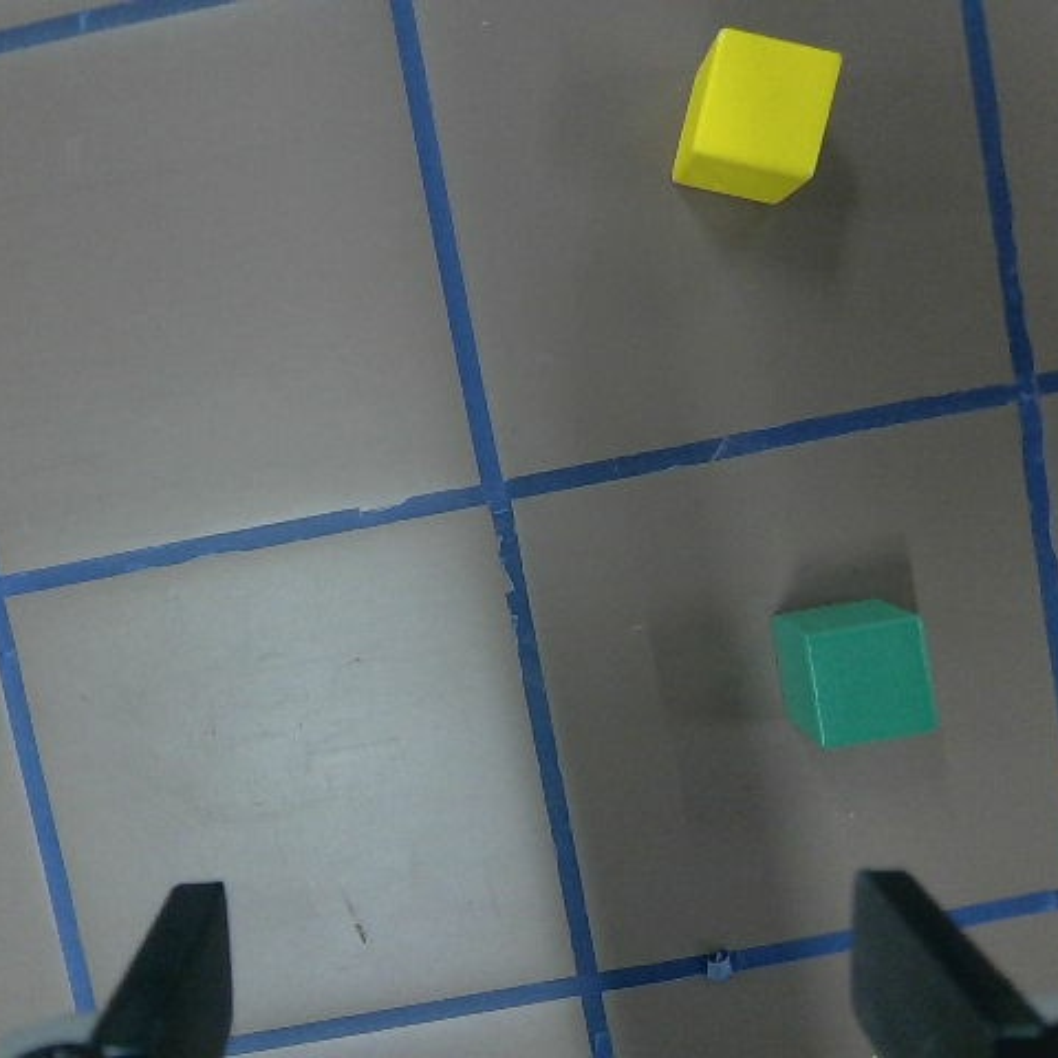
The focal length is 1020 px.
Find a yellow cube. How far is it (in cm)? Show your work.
Position in the image: (763, 89)
Edge pixels: (691, 102), (822, 133)
Span in pixels = √((822 - 691)² + (133 - 102)²) = 135 px
Real span ≈ 5.2 cm
Distance = focal length × real span / span in pixels = 1020 × 5.2 / 135 = 39.3 cm
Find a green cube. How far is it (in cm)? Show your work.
Position in the image: (856, 673)
Edge pixels: (783, 685), (927, 661)
Span in pixels = √((927 - 783)² + (685 - 661)²) = 146 px
Real span ≈ 6.0 cm
Distance = focal length × real span / span in pixels = 1020 × 6.0 / 146 = 41.9 cm
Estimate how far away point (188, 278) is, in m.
0.460
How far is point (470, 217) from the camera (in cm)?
45.5
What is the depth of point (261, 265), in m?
0.459
